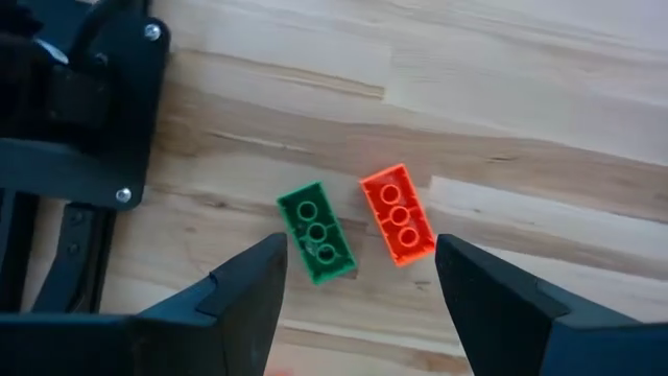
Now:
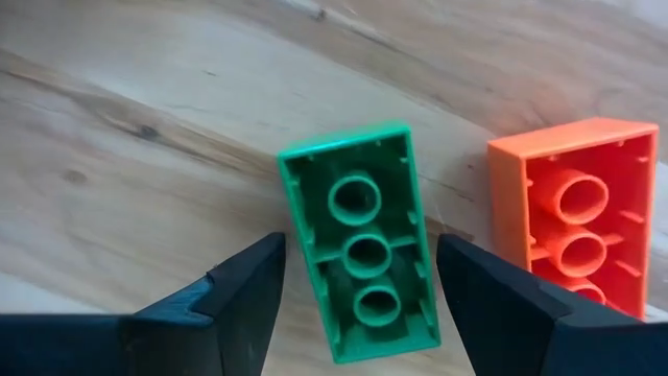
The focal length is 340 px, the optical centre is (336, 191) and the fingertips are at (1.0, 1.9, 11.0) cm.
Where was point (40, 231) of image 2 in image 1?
[173, 258]
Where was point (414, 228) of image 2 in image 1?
[331, 218]
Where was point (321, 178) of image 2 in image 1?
[293, 205]
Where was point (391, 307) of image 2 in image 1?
[332, 255]
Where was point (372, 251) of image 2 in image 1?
[318, 231]
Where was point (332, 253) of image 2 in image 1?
[303, 236]
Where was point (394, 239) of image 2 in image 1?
[326, 225]
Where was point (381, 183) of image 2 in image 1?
[316, 204]
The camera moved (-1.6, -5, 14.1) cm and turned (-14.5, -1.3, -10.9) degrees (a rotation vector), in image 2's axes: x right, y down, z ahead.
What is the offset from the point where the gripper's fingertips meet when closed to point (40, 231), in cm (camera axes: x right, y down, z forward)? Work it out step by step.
Match in image 1: (173, 258)
Lens distortion: small
With the camera's turn undone = (173, 258) rotated by (14.5, 1.3, 10.9) degrees = (182, 141)
Parallax in x = 182 - 40 = 142 px
Pixels from centre = 182 - 336 = -154 px
Depth = (focal length * move right - pixels from centre * move ahead) / parallax = (340 * (-1.6) - (-154) * 14.1) / 142 = (-544 - (-2171.4)) / 142 = 1627.4 / 142 = 11.5 cm
Right of the camera ~ -10.2 cm
Down from the camera ~ 1.4 cm
From the fingertips = (right, down, depth) - fingertips = (-10.2, 1.4, 11.5) - (1.0, 1.9, 11.0) = (-11.2, -0.5, 0.5) cm
Between the fingers? no
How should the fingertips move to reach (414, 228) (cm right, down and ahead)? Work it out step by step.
Match in image 1: (331, 218)
Lens distortion: small
With the camera's turn undone = (331, 218) rotated by (14.5, 1.3, 10.9) degrees = (342, 131)
Parallax in y = 131 - 228 = -97 px
Pixels from centre = 131 - 191 = -60 px
Depth = (focal length * move down - pixels from centre * move ahead) / parallax = (340 * (-5) - (-60) * 14.1) / (-97) = (-1700 - (-846)) / (-97) = -854 / (-97) = 8.8 cm
Right of the camera = (x - centre x) * depth / focal length = (414 - 336) * 8.8 / 340 = 2.0 cm
Down from the camera = (y - centre y) * depth / focal length = (228 - 191) * 8.8 / 340 = 1.0 cm
From the fingertips = (right, down, depth) - fingertips = (2.0, 1.0, 8.8) - (1.0, 1.9, 11.0) = (1.0, -0.9, -2.2) cm
Between the fingers? maybe
